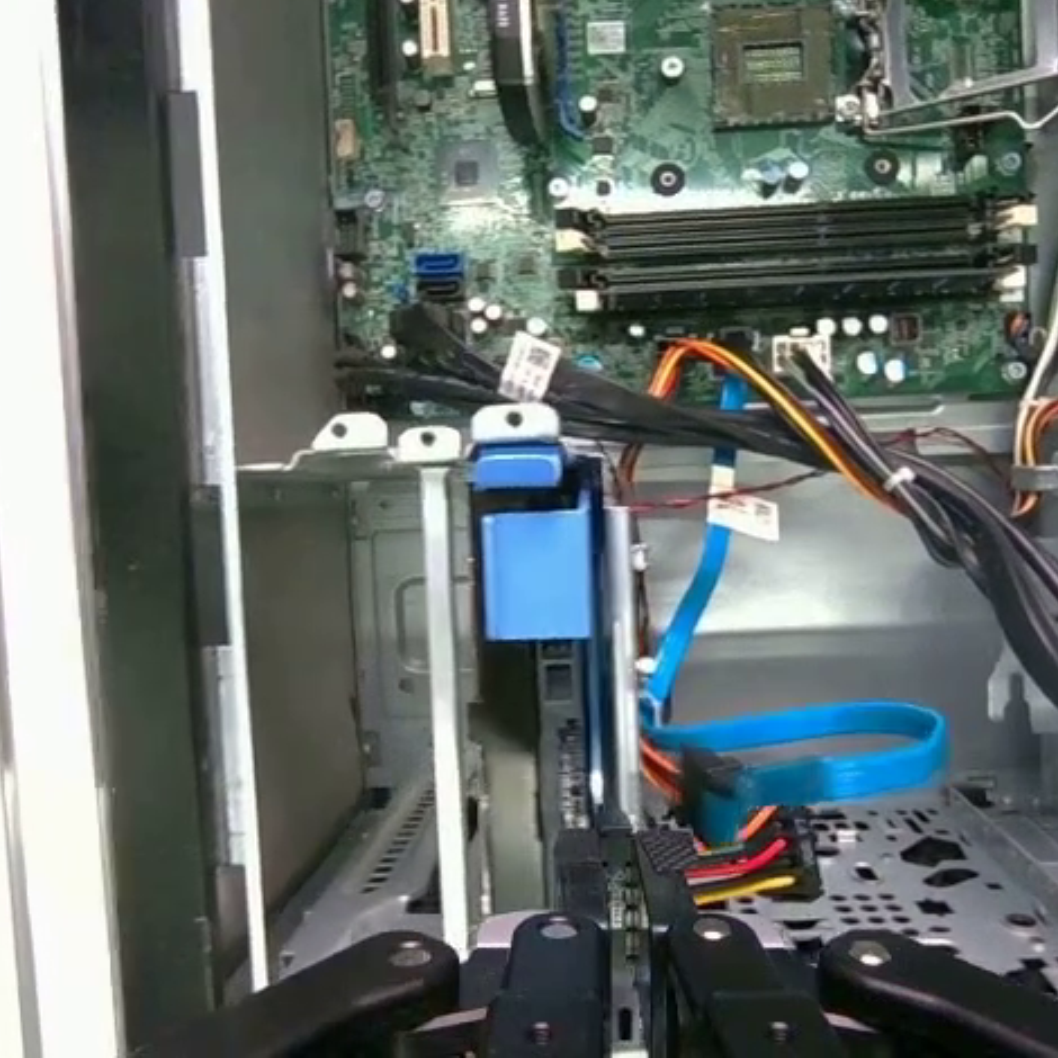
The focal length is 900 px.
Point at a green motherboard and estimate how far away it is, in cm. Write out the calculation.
Position in the image: (689, 147)
Endpoints: (334, 187), (1025, 187)
Span in pixels = 1025 - 334 = 691 px
Real span ~ 24.4 cm
Distance = focal length * real span / span in pixels = 900 * 24.4 / 691 = 31.8 cm
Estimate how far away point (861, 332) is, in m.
0.31
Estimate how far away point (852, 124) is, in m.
0.31
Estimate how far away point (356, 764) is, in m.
0.33
